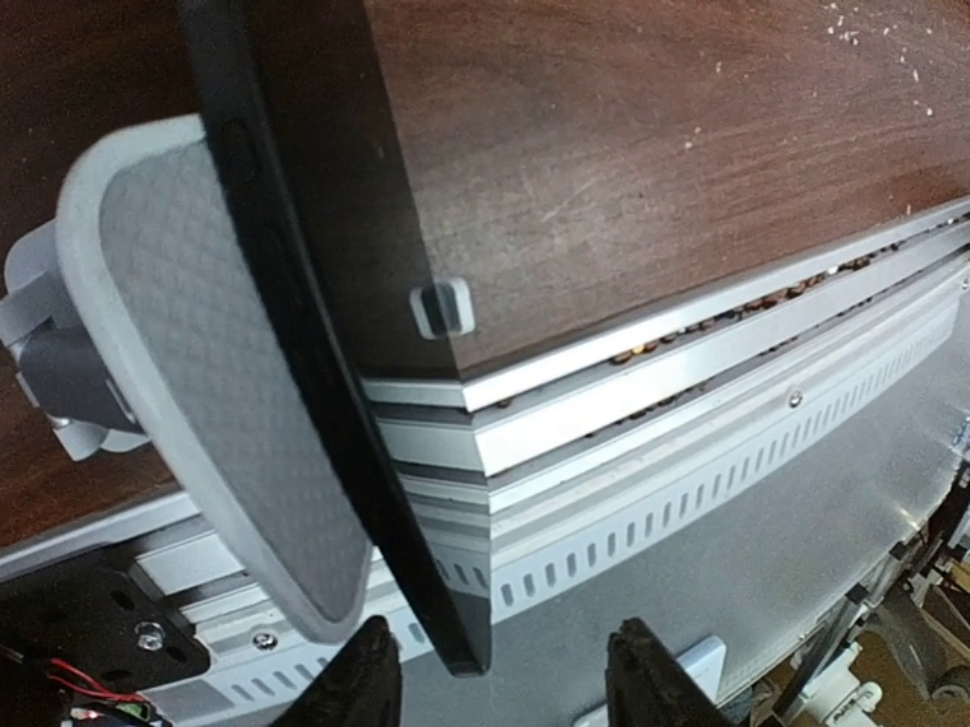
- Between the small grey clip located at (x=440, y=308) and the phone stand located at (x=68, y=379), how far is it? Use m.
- About 0.09 metres
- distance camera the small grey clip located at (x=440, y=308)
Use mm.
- About 128 millimetres
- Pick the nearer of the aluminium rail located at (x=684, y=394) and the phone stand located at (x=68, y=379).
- The phone stand
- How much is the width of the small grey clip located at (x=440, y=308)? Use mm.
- About 15 millimetres
